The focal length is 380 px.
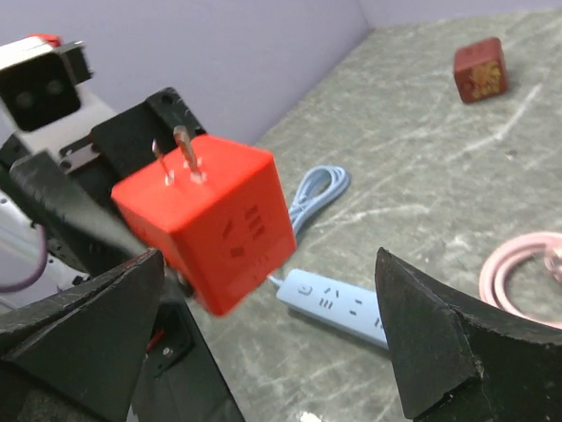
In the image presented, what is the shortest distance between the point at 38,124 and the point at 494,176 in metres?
0.43

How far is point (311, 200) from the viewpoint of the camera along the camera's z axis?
0.54 metres

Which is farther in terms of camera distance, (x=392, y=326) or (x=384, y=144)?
(x=384, y=144)

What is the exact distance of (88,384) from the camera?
0.10 m

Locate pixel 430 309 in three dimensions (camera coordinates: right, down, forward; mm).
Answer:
(37, 24, 92)

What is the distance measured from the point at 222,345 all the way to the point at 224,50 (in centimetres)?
58.5

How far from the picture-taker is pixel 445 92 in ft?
1.86

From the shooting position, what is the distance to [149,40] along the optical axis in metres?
0.70

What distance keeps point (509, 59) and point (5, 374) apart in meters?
0.65

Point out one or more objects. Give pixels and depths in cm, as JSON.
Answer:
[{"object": "desk", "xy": [426, 179], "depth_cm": 47.1}, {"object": "power strip", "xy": [335, 307], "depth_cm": 38.7}]

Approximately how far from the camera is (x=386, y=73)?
2.303ft

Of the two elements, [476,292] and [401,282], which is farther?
[476,292]

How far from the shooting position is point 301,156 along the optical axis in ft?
2.22

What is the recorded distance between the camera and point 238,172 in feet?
0.53

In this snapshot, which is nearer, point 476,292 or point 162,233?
point 162,233

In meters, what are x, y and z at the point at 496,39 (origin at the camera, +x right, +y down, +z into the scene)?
(0.282, -0.224, 0.487)

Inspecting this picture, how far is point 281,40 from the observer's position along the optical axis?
2.710 feet

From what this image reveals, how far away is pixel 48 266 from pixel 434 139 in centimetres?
51.8
